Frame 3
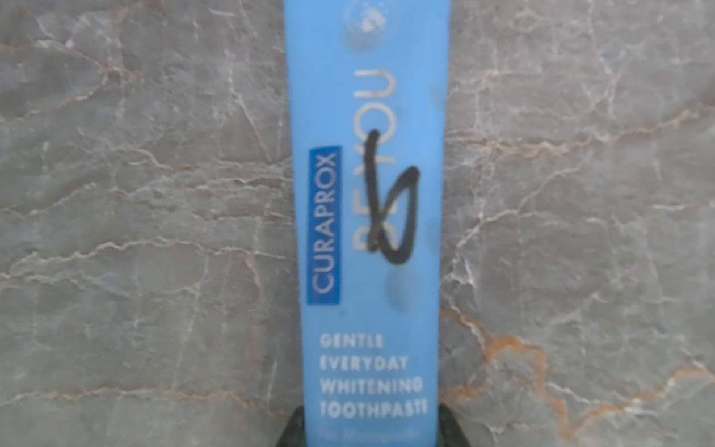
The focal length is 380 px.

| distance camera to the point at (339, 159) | 9 centimeters |
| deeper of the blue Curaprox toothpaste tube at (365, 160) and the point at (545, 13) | the point at (545, 13) |
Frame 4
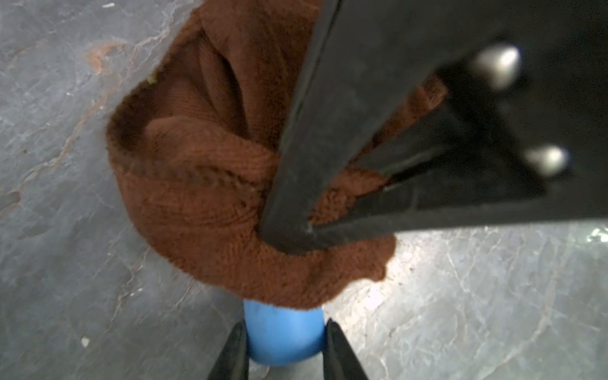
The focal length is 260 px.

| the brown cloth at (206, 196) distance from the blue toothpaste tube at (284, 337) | 5 centimeters |
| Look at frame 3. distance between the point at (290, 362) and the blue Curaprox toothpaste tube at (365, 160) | 6 centimeters |
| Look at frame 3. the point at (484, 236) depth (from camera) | 10 centimeters |
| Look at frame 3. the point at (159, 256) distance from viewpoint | 11 centimeters |
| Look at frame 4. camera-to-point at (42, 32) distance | 11 centimeters |
